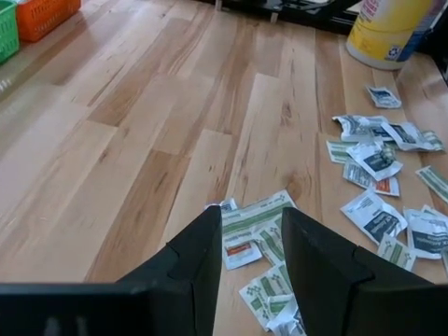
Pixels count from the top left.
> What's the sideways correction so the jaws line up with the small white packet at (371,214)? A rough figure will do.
That's 132mm to the right.
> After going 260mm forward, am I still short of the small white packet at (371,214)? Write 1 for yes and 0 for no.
0
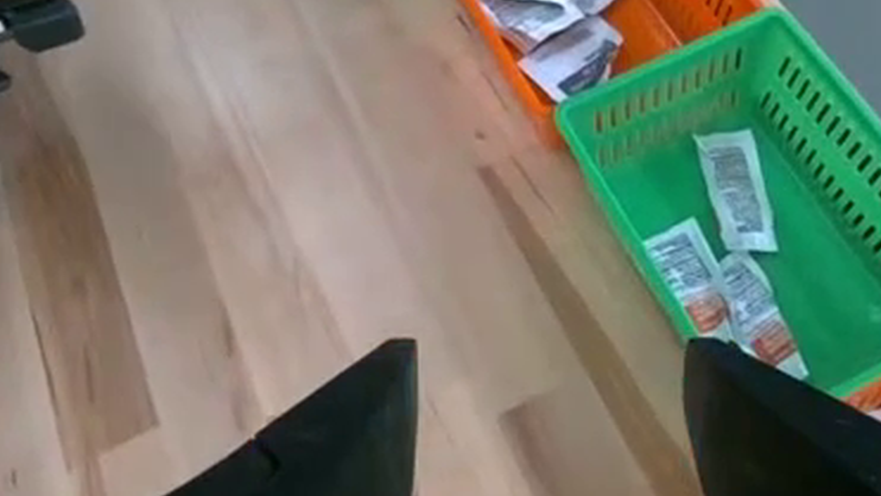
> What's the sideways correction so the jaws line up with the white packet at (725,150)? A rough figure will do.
That's 99mm to the right.
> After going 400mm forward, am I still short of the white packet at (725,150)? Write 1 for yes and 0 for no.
0
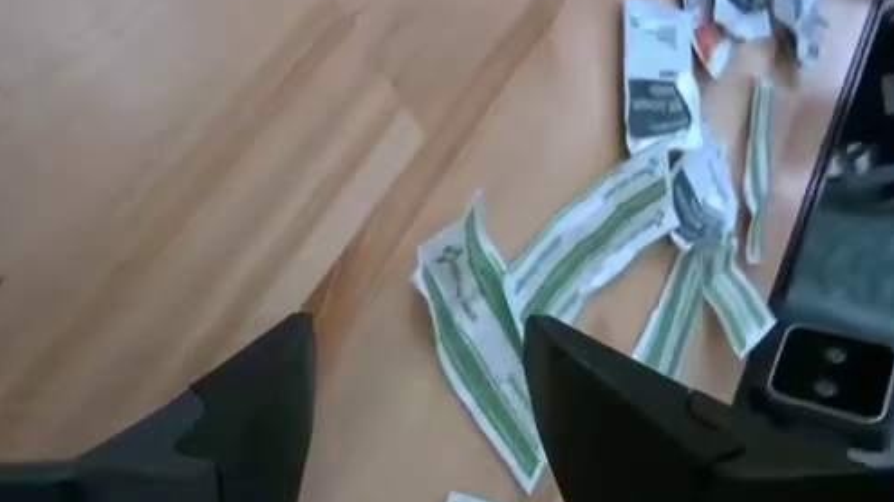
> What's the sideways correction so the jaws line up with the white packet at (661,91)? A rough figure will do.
That's 90mm to the right.
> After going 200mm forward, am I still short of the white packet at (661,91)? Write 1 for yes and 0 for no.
0
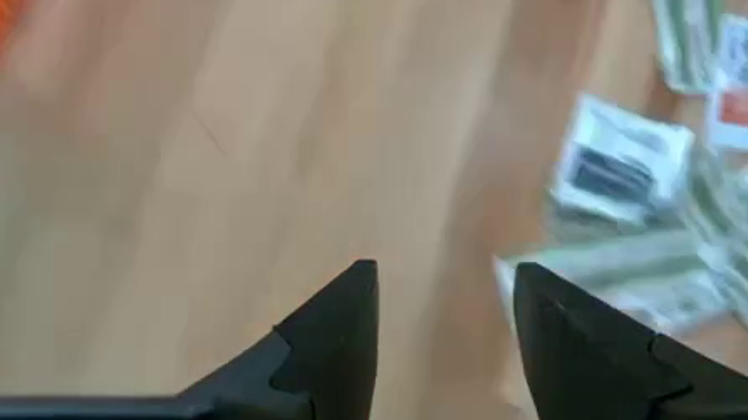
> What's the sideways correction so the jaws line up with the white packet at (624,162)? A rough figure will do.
That's 86mm to the right.
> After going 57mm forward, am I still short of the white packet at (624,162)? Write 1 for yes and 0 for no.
1
